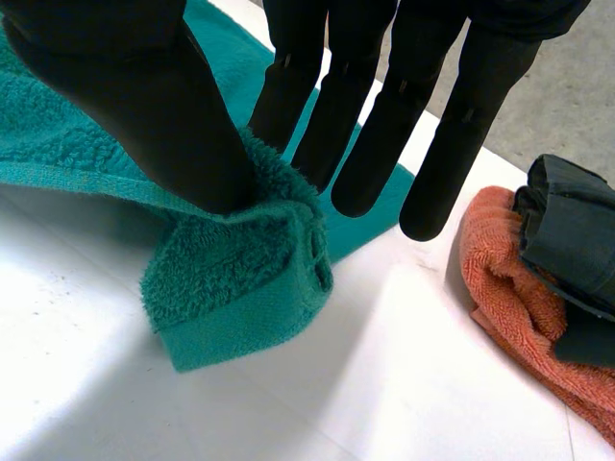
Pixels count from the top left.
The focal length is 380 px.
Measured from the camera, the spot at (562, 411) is 229 millimetres away.
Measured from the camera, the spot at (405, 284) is 253 millimetres away.
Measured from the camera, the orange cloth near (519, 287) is 230 millimetres away.
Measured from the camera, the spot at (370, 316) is 221 millimetres away.
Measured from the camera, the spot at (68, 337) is 149 millimetres away.
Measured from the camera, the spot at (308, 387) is 176 millimetres away.
